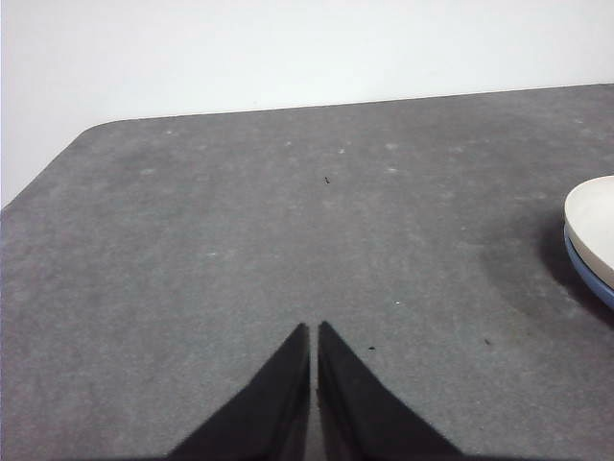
From the viewpoint of this photo, the white plate at pixel [592, 226] is 13.5 inches away.
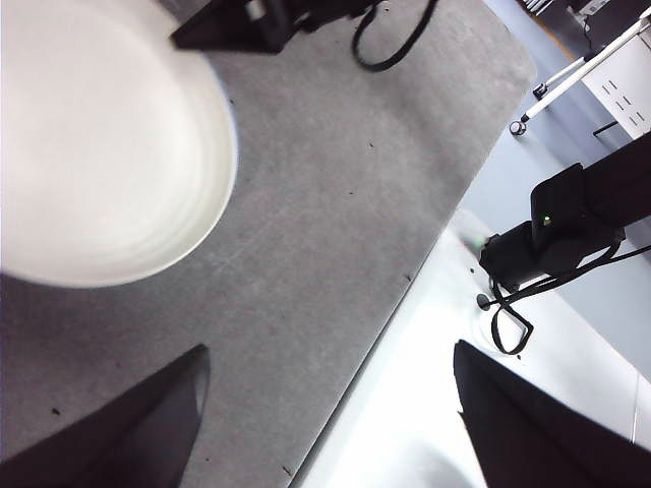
From the viewpoint of this photo, the white plate at pixel [102, 142] is 12.4 inches away.
